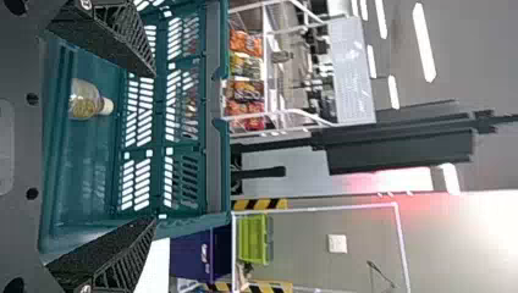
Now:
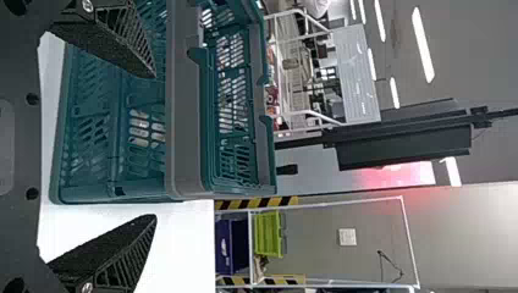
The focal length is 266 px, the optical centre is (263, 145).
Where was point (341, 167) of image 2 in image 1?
[331, 171]
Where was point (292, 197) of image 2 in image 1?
[281, 199]
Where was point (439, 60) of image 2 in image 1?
[440, 59]
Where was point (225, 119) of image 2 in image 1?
[172, 121]
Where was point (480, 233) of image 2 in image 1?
[478, 245]
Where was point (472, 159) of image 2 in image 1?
[474, 166]
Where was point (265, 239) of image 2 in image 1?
[250, 245]
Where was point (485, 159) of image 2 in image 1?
[485, 164]
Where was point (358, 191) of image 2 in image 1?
[350, 195]
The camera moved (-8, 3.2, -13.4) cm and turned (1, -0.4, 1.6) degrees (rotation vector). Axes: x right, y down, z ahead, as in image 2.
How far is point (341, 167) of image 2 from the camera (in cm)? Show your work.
Match in image 1: (331, 171)
Lens distortion: small
Without the rotation = (331, 171) rotated by (-1, 0.4, -1.6) degrees = (334, 174)
Shift in x = 334 - 341 = -7 px, too small to triangulate
Depth by eye: about 163.4 cm
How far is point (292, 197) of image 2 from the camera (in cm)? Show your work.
Match in image 1: (281, 199)
Lens distortion: small
Without the rotation = (281, 199) rotated by (-1, 0.4, -1.6) degrees = (285, 203)
Shift in x = 285 - 292 = -7 px, too small to triangulate
Depth by eye: about 233.5 cm
